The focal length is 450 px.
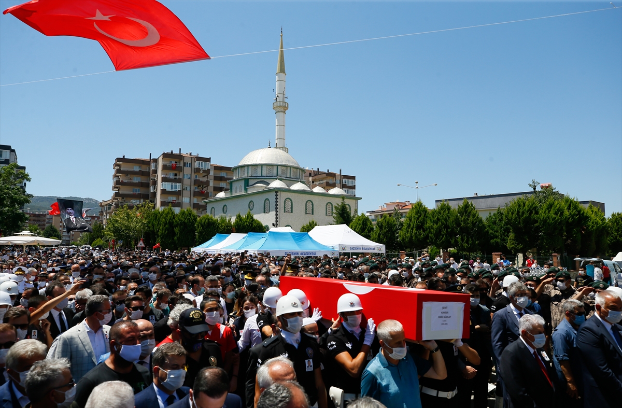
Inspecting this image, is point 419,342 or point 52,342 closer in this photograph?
point 419,342

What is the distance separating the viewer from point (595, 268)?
57.0ft

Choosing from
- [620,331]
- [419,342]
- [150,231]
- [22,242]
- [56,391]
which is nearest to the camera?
[56,391]

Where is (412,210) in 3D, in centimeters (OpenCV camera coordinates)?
(1004, 66, 4428)

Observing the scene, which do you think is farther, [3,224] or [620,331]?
[3,224]

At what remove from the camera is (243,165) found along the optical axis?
7094cm

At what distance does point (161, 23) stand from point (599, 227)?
42787 millimetres

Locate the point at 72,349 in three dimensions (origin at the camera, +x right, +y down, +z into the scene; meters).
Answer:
(-2.34, 1.43, 4.40)

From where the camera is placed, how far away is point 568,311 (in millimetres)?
5223

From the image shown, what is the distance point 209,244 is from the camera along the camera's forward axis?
31.3 metres

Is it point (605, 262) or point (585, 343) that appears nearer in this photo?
point (585, 343)

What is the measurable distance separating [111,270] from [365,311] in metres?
11.9

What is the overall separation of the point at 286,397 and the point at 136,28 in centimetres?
783

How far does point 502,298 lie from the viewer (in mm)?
6766

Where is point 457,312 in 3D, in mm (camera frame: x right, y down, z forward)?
(1400, 1036, 4297)

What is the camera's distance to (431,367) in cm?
424

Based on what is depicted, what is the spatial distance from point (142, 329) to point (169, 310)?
2636 mm

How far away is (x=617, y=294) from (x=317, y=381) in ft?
11.0

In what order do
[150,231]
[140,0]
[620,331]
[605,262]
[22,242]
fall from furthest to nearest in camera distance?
[150,231], [22,242], [605,262], [140,0], [620,331]

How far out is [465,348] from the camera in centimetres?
442

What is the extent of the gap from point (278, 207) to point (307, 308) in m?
56.3

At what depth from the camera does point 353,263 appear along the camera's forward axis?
17562 mm

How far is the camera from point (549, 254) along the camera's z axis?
37.4m
